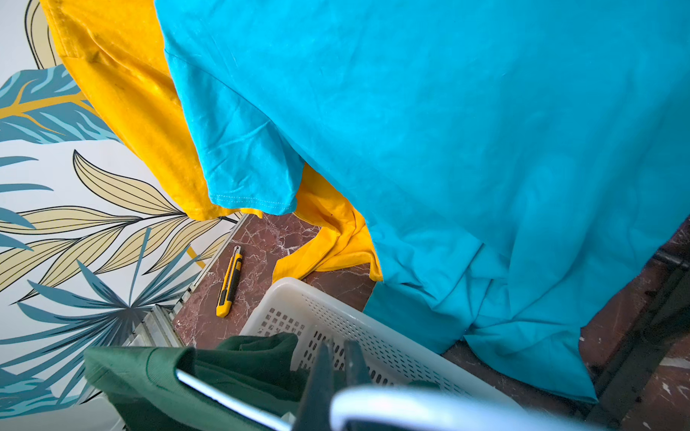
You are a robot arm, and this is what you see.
Q: Please tell me the depth of point [153, 157] as seen from the camera. Answer in a sentence.
A: The estimated depth of point [153, 157] from the camera is 285 mm.
Q: Point [540, 35] is how far from the camera? Answer in a sentence.
A: The camera sees point [540, 35] at a depth of 150 mm.
Q: Point [432, 17] is how far from the camera? Answer in a sentence.
A: Point [432, 17] lies at roughly 149 mm from the camera.
Q: What distance is point [607, 399] from the camera at? Answer in a sentence.
A: Point [607, 399] has a depth from the camera of 261 mm.
Q: Which has the larger depth value, point [318, 317] or point [457, 201]? Answer in a sentence.
A: Out of point [318, 317] and point [457, 201], the one further from the camera is point [318, 317].
Q: Estimate the camera's range to point [100, 166]. Answer in a sentence.
A: The image puts point [100, 166] at a depth of 512 mm.
